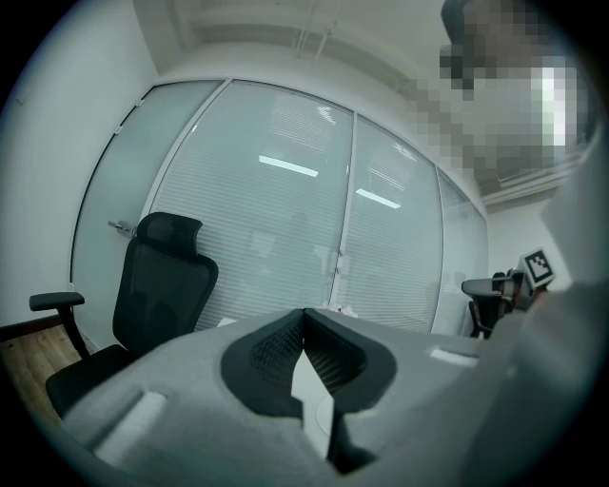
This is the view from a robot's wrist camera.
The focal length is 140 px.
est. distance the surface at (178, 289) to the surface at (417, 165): 194.6 cm.
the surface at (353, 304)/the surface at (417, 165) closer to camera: The surface at (353, 304).
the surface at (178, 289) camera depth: 43.6 cm.
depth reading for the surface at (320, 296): 72.7 cm.
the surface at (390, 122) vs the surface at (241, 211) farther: The surface at (390, 122).
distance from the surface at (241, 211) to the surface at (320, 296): 59.6 cm.
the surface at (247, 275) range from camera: 65.4 cm.
